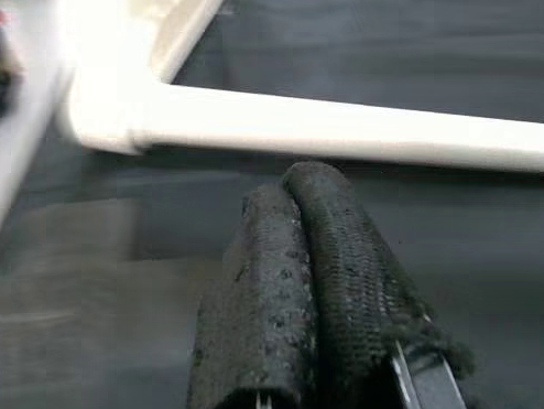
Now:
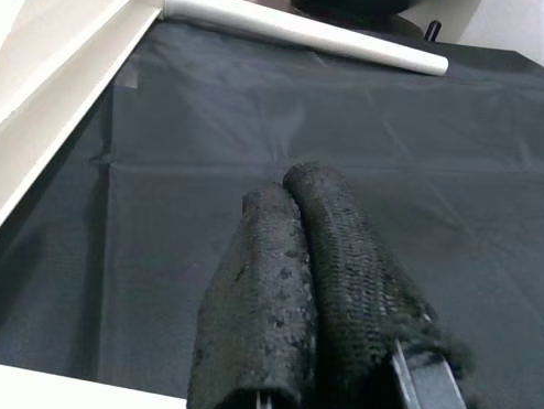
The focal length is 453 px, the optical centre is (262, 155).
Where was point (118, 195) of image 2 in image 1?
[243, 62]
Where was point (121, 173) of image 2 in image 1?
[242, 53]
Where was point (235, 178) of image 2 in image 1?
[310, 50]
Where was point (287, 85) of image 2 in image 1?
[343, 3]
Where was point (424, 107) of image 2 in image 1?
[454, 3]
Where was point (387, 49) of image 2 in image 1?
out of view
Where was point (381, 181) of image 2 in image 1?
[412, 43]
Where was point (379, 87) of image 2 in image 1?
out of view
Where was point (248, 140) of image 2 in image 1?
[317, 33]
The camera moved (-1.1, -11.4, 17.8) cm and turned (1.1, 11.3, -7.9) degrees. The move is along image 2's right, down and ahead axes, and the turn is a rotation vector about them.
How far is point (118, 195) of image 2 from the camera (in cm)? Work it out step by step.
In image 1: (243, 62)
Lens distortion: small
Corrected for the turn = (243, 62) rotated by (-1.1, -11.3, 7.9) degrees = (165, 61)
Parallax in y = 61 - 195 = -134 px
Pixels from centre = 61 - 155 = -94 px
Depth = (focal length · move down - pixels from centre · move ahead) / parallax = (453 · (-11.4) - (-94) · 17.8) / (-134) = (-5164.2 - (-1673.2)) / (-134) = -3491 / (-134) = 26.1 cm
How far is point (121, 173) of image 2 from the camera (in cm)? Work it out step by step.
In image 1: (242, 53)
Lens distortion: small
Corrected for the turn = (242, 53) rotated by (-1.1, -11.3, 7.9) degrees = (165, 52)
Parallax in y = 52 - 173 = -121 px
Pixels from centre = 52 - 155 = -103 px
Depth = (focal length · move down - pixels from centre · move ahead) / parallax = (453 · (-11.4) - (-103) · 17.8) / (-121) = (-5164.2 - (-1833.4)) / (-121) = -3330.8 / (-121) = 27.5 cm
